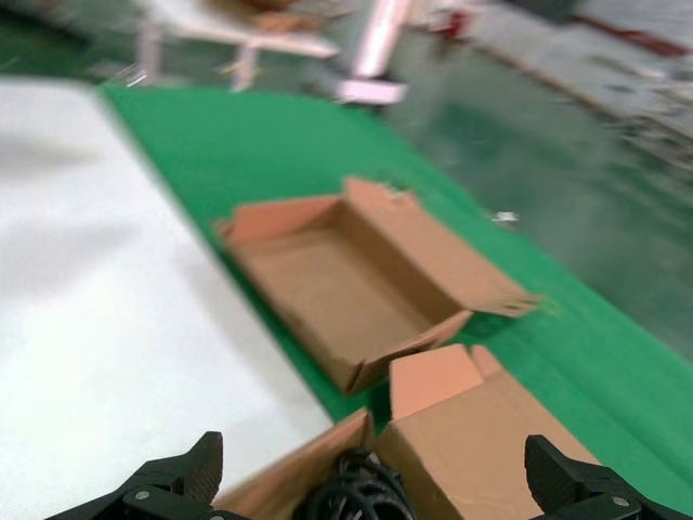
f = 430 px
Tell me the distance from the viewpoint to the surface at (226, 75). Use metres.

3.034

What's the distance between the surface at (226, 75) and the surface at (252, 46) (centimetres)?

192.4

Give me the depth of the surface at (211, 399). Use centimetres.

35.7

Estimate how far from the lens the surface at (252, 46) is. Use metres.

1.325

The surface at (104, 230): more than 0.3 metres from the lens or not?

Yes

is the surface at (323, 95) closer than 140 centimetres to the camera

No

